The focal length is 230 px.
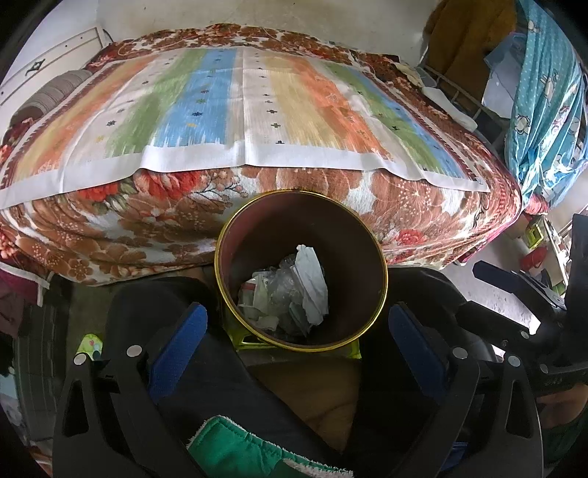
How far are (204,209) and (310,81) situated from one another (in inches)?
19.97

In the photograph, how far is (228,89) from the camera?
423mm

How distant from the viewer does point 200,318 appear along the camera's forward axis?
0.332 ft

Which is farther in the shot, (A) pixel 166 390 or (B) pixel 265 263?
(B) pixel 265 263

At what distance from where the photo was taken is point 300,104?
440 mm

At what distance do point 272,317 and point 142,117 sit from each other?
474 millimetres

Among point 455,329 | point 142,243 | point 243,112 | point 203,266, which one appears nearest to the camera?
point 455,329

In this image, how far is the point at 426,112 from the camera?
2.523 feet

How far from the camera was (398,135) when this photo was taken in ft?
1.598

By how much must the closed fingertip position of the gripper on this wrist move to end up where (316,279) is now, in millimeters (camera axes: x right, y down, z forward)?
(36, 36, 297)

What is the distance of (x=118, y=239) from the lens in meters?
0.363

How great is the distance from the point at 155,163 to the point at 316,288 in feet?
1.156

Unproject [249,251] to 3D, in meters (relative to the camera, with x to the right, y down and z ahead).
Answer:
(-0.089, 0.015, 0.415)

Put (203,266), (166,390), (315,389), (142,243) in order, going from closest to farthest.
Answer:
(166,390)
(315,389)
(142,243)
(203,266)

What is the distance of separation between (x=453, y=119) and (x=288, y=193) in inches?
41.81

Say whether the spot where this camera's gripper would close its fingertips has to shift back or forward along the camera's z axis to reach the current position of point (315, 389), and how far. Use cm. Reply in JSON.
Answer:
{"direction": "forward", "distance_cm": 15.9}

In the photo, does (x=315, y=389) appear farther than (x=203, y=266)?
No

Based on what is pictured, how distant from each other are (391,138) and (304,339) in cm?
50.0

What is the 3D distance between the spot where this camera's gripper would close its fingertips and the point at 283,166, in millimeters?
245

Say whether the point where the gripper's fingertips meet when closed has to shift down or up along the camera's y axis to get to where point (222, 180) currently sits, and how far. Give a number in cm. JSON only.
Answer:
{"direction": "up", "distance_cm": 12.6}

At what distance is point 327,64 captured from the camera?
0.792 meters

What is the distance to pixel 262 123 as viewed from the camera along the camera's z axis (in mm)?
352

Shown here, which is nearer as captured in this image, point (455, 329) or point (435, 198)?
point (455, 329)

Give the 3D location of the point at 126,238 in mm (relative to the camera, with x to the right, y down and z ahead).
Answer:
(-355, -10, 369)

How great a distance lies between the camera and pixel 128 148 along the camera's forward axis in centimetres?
26.2

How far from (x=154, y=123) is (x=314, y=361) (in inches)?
19.77

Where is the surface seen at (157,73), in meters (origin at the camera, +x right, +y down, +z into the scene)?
(-0.425, -0.514, 0.438)
